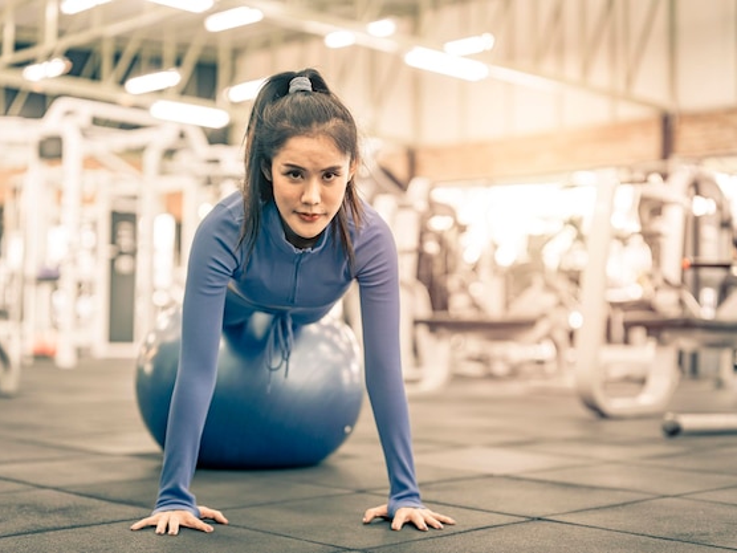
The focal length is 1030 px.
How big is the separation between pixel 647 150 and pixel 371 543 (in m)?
11.2

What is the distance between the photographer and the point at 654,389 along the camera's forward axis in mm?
5299

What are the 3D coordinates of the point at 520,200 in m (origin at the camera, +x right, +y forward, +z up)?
(2.04, 13.85, 1.01)

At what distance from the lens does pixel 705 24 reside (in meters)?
11.6

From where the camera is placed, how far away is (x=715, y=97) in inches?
463

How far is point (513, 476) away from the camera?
302 centimetres

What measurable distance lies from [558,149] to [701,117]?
1.93 meters

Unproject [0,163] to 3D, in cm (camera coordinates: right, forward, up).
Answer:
(-364, 1020, 111)

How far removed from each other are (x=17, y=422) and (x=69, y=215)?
4226 mm

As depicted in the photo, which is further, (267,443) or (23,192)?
(23,192)

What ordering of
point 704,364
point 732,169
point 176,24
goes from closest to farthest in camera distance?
1. point 704,364
2. point 732,169
3. point 176,24

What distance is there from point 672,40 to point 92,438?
9901mm

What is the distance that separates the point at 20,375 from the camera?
7.53 m

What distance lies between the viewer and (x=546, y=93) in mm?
13370

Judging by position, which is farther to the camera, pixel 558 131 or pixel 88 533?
pixel 558 131

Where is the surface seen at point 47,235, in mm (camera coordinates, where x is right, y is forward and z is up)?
(-2990, 9590, 382)

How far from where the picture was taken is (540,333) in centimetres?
685

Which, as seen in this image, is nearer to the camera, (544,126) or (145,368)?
(145,368)

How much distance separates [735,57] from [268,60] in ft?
25.3

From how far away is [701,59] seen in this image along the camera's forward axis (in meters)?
11.8

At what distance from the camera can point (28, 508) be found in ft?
7.72

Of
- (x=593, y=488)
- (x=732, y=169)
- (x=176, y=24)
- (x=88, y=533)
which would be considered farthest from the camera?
(x=176, y=24)

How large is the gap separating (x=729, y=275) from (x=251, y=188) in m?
4.07
